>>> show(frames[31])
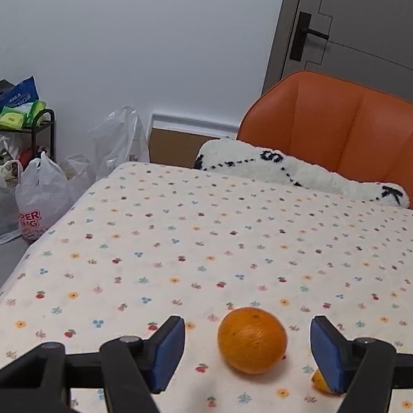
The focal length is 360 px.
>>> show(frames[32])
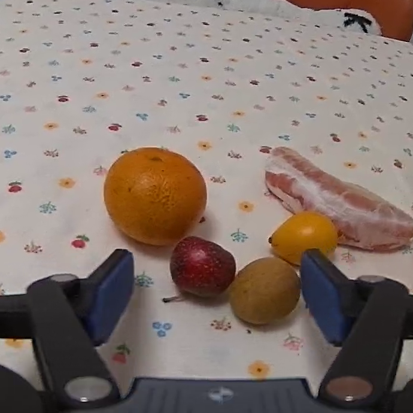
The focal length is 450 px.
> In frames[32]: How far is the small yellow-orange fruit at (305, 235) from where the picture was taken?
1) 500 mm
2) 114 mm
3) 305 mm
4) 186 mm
4
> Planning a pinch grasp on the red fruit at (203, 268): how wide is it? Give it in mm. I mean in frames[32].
25 mm
